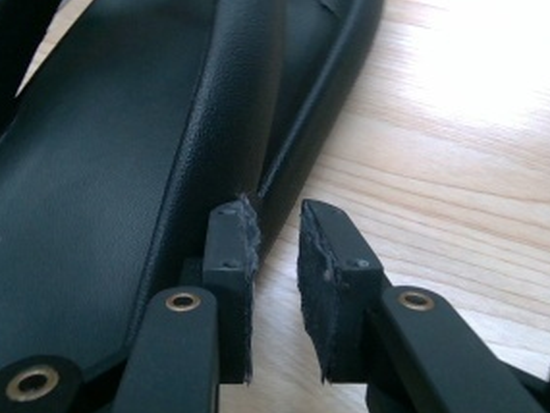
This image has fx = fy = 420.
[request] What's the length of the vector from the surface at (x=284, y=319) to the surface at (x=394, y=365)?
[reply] 2.5 inches
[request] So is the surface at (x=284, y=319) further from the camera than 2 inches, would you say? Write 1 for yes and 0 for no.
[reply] 1
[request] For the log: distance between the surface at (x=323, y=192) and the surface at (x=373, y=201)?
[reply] 0.7 inches
